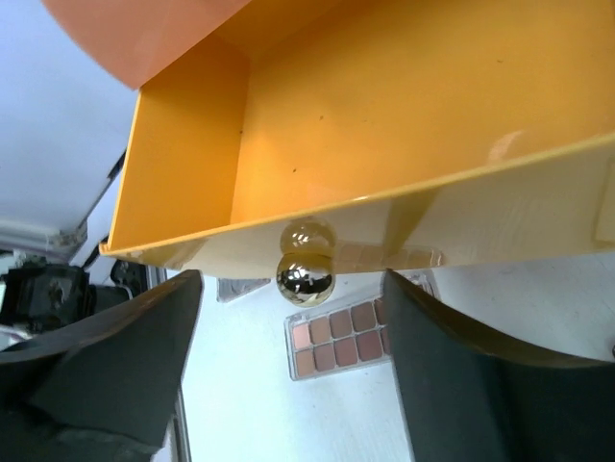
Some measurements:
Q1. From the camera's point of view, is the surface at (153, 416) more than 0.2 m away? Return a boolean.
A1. False

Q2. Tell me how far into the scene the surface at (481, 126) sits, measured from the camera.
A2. 0.154 m.

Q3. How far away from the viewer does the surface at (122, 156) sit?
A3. 0.694 m.

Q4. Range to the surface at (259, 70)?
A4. 0.264 m.

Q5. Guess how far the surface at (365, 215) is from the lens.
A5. 0.109 m.

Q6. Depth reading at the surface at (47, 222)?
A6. 0.763 m.

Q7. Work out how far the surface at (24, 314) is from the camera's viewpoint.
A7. 0.410 m.

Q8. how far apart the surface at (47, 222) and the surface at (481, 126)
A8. 0.859 m.

